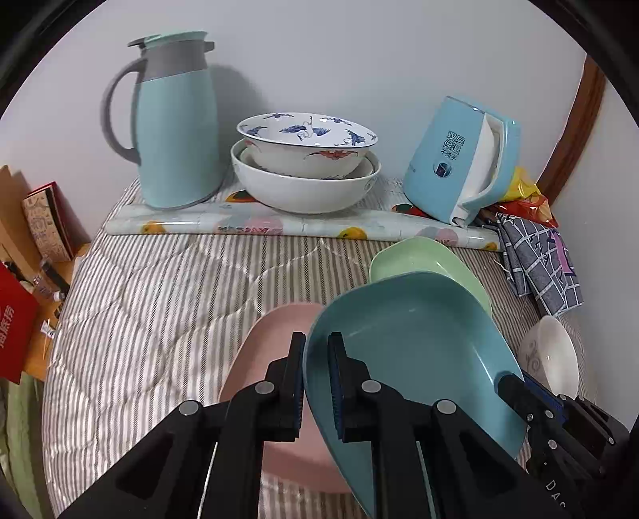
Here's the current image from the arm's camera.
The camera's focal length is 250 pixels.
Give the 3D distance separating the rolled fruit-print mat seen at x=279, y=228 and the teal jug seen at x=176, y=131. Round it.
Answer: 18 cm
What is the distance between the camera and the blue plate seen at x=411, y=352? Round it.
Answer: 14 cm
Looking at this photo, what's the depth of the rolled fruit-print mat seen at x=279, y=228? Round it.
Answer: 27 cm
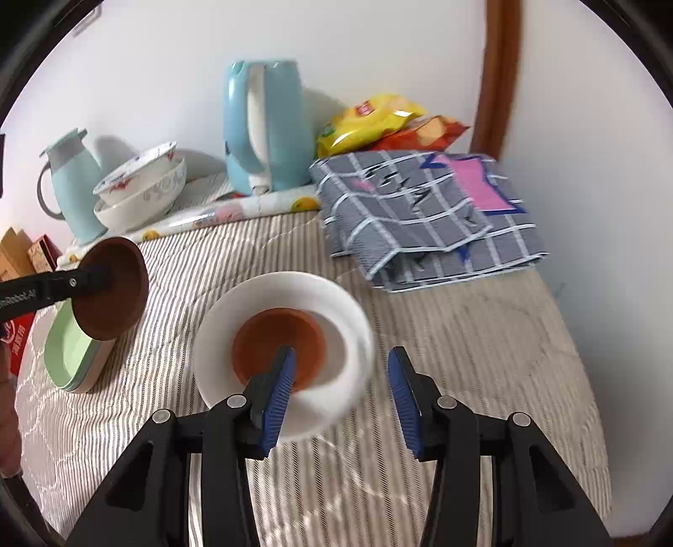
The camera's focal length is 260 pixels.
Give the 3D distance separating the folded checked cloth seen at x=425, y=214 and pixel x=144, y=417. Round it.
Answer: 37 cm
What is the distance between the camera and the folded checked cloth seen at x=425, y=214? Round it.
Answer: 28 cm
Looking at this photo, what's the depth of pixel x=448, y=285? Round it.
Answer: 26 cm
